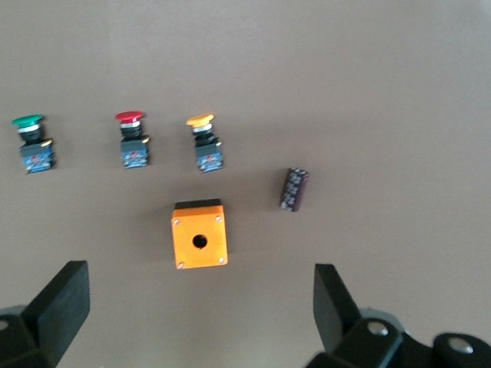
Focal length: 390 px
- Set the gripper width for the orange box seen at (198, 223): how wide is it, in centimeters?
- That'd be about 7.5cm.
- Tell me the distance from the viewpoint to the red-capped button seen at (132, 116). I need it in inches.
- Approximately 21.2in.
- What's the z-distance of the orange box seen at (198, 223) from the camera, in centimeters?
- It's roughly 53.4cm from the lens.
